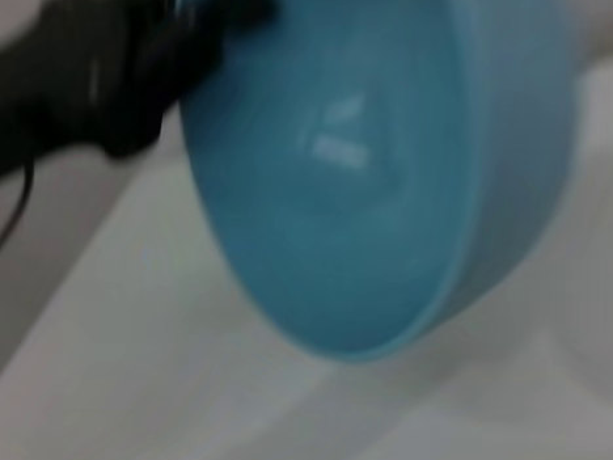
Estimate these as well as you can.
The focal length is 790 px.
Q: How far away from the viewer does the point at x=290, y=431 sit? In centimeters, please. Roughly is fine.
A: 42 cm
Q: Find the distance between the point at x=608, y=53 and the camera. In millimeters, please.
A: 486 mm
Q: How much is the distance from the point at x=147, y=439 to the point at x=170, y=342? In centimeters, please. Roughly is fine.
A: 8 cm
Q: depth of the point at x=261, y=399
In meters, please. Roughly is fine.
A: 0.46 m
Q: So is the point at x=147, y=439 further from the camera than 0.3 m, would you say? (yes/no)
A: yes
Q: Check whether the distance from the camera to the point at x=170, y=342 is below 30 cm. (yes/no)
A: no
